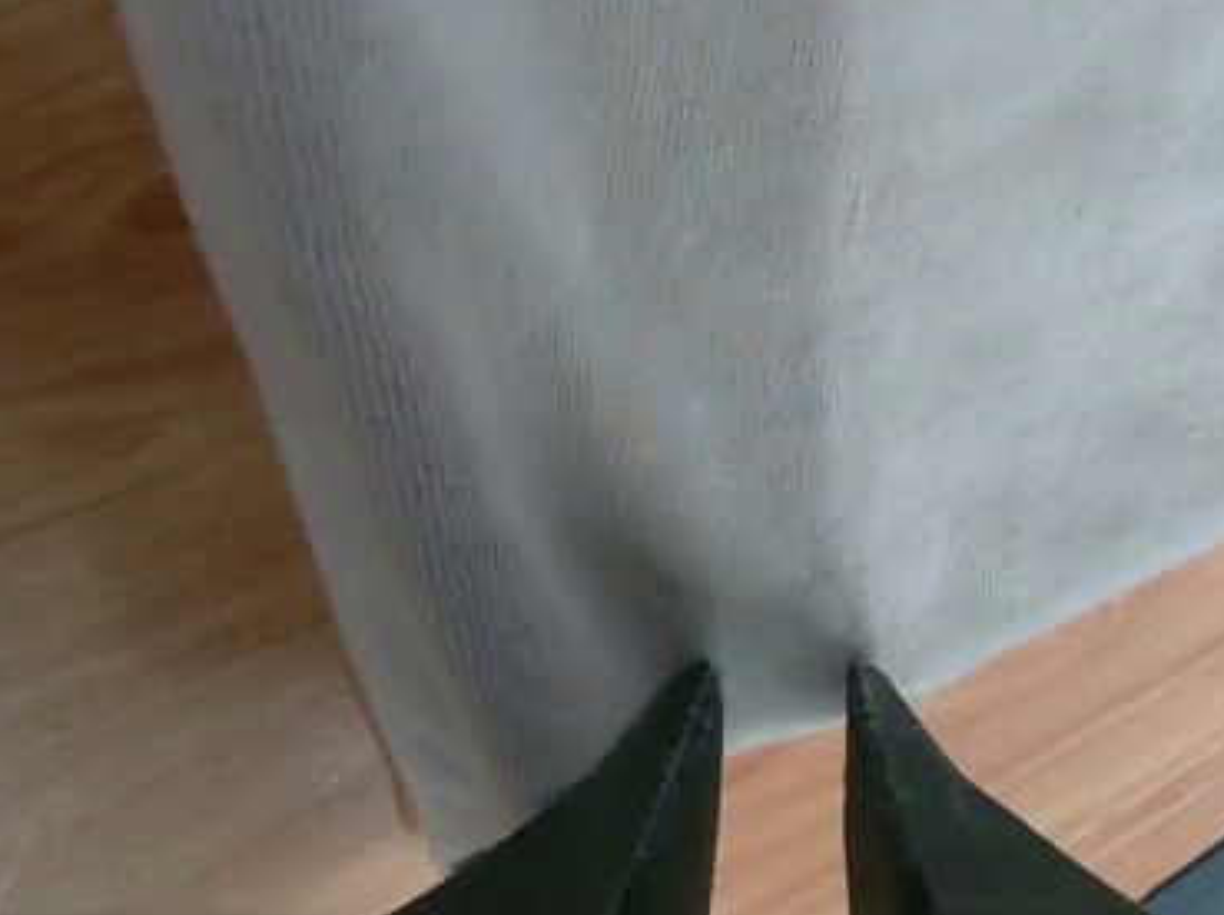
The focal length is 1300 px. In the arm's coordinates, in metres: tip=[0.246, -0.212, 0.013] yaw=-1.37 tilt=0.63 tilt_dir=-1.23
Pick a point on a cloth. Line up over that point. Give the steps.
Cloth: pixel (811, 193)
Spot straight below the gripper: (762, 689)
Gap right in the image ≈ 0.007 m
Gap up in the image ≈ 0.061 m
Image right, in the arm's axes = (cos(yaw), sin(yaw)) = (cos(-1.37), sin(-1.37)) = (0.199, -0.980)
Image up, in the arm's axes = (-sin(yaw), cos(yaw)) = (0.980, 0.199)
Move = gap right × image right + gap up × image up = 0.007 × (0.199, -0.980) + 0.061 × (0.980, 0.199) = (0.061, 0.005) m
New position = tip + move = (0.246, -0.212) + (0.061, 0.005) = (0.307, -0.207) m
Length of the move = √(0.061² + 0.005²) = 0.061 m
Already lined up (within 0.02 m)? 0.061 ≥ 0.02, so no
